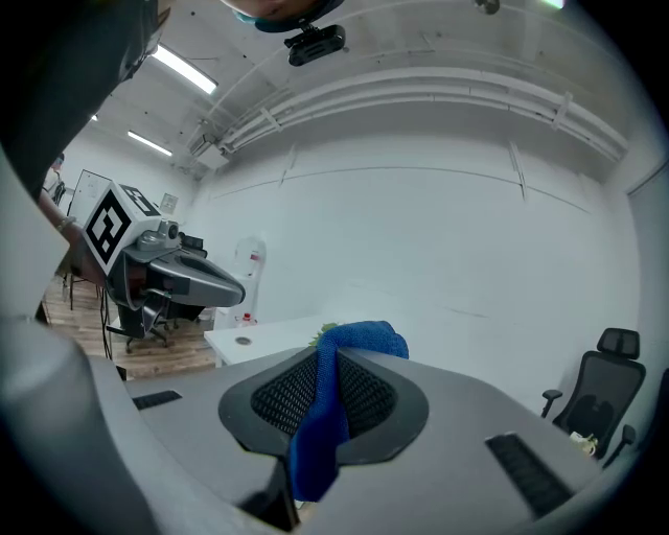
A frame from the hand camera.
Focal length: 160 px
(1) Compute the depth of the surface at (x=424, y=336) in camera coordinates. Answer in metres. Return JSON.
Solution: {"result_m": 0.93}
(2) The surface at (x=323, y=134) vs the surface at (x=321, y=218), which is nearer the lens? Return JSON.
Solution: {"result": "surface at (x=321, y=218)"}
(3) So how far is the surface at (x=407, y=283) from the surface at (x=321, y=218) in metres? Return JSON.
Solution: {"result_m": 0.95}
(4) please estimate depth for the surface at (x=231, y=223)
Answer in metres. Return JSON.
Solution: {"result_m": 2.26}
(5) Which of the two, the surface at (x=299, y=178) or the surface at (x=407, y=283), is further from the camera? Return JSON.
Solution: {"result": "surface at (x=299, y=178)"}
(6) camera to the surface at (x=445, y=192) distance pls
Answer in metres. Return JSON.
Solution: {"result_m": 1.00}
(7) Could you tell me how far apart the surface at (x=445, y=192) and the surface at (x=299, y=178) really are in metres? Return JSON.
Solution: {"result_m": 1.54}
